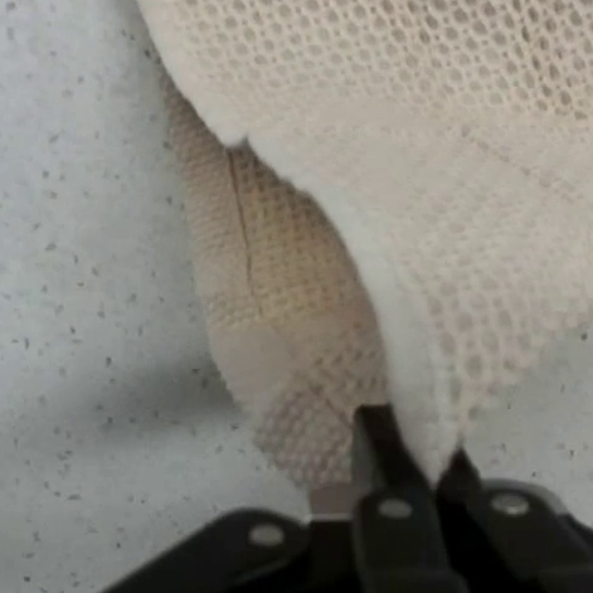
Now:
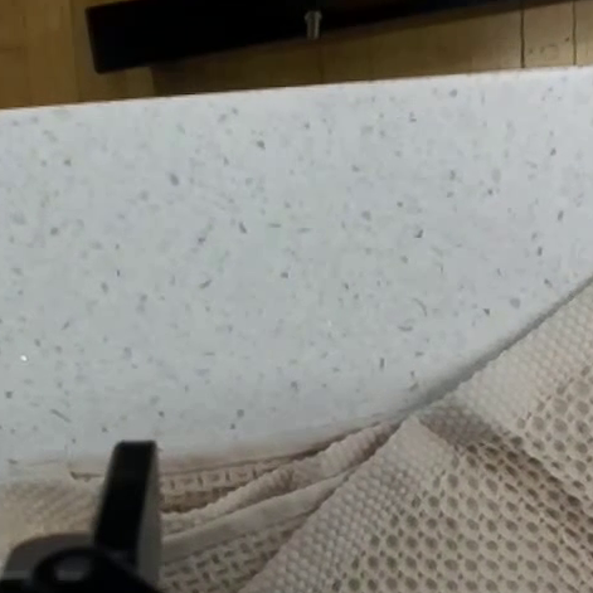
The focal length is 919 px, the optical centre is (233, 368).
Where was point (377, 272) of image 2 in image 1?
out of view
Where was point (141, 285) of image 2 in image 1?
out of view
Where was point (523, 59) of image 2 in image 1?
out of view
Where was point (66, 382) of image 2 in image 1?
out of view
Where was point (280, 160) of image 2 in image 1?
out of view
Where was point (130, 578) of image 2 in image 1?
on the gripper
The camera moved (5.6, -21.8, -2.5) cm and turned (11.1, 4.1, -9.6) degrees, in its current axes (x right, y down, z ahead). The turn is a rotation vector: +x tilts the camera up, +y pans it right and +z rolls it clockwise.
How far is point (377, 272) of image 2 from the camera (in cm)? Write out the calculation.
In image 1: out of view, so can't triangulate
Estimated depth ≈ 26.4 cm
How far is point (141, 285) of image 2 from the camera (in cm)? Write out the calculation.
In image 1: out of view, so can't triangulate
Estimated depth ≈ 26.9 cm
